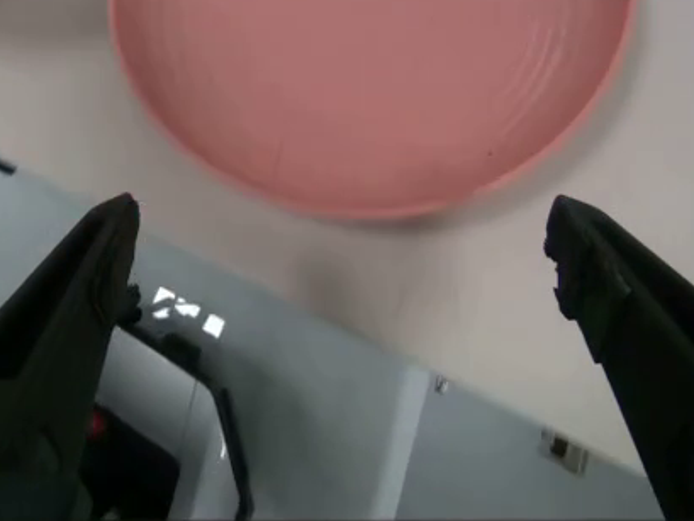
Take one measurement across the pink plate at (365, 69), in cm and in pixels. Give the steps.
Actual size ≈ 15.2 cm
Edge pixels: (126, 69), (610, 69)
Apparent size = 610 - 126 = 484 px
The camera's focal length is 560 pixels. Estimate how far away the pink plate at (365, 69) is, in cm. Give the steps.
Depth = focal length × actual size / apparent size = 560 × 15.2 / 484 = 17.6 cm
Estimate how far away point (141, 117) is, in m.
0.201
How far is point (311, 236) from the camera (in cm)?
18.8
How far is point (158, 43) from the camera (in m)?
0.197
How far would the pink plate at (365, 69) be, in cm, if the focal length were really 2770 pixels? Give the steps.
Depth = focal length × actual size / apparent size = 2770 × 15.2 / 484 = 87.0 cm
